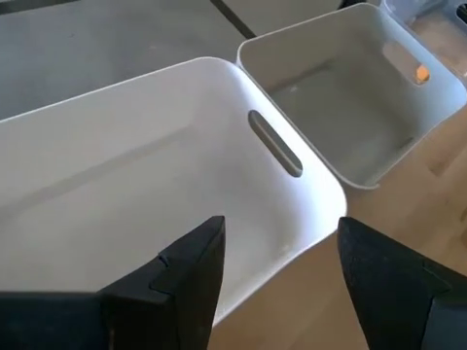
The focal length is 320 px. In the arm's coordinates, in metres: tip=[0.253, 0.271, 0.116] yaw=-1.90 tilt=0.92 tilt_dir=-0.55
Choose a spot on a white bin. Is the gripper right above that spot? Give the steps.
White bin: at (363, 111)
Going straight down, the gripper lands at: (221, 298)
Error right in the picture ≈ 0.143 m
Error up in the picture ≈ 0.202 m
Picture right, in the arm's axes = (cos(yaw), sin(yaw)) = (cos(-1.90), sin(-1.90)) = (-0.323, -0.946)
Picture up, in the arm's axes = (-sin(yaw), cos(yaw)) = (0.946, -0.323)
Move = error right · picture right + error up · picture up = 0.143 · (-0.323, -0.946) + 0.202 · (0.946, -0.323) = (0.145, -0.201) m
Target = tip + move = (0.253, 0.271) + (0.145, -0.201) = (0.398, 0.070) m
Distance to move = √(0.145² + (-0.201)²) = 0.248 m
Lined up (within 0.02 m)? 0.248 ≥ 0.02, so no
